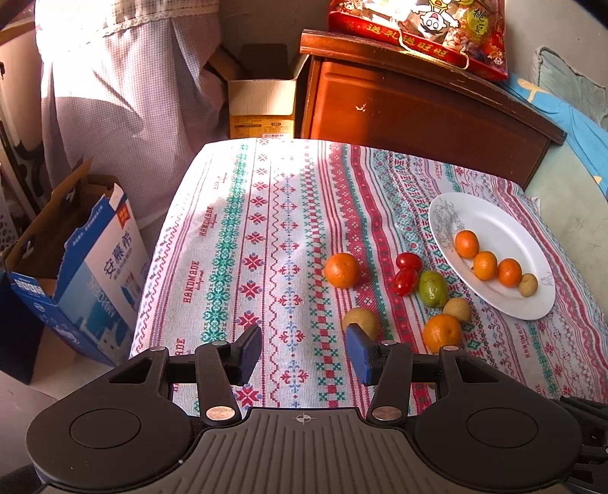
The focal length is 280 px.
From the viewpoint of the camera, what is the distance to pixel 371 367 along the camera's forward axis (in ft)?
0.312

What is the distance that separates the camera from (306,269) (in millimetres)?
240

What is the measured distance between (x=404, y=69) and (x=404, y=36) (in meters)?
0.233

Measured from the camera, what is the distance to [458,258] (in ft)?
0.882

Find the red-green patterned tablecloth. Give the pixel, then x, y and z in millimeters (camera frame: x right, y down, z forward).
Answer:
(247, 266), at (-49, 3, 239)

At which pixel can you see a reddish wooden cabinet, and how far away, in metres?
(418, 110), 0.348 metres

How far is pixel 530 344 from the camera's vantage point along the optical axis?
216 millimetres

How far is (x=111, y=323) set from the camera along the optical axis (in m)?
0.409

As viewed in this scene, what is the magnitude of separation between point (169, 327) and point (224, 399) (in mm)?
146

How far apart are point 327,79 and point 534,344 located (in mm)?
407

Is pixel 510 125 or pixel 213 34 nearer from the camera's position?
pixel 510 125

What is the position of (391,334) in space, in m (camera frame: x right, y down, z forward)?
(0.069, 0.057, 0.215)

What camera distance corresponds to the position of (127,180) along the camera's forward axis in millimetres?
432

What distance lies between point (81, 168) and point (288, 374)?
0.435 meters

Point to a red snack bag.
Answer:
[418, 30]

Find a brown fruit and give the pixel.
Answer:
(360, 319)

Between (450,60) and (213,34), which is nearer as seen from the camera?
(213,34)

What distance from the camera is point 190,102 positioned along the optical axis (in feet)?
1.324

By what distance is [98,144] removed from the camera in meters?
0.361

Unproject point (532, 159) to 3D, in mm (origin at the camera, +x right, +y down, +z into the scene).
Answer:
(430, -195, 381)
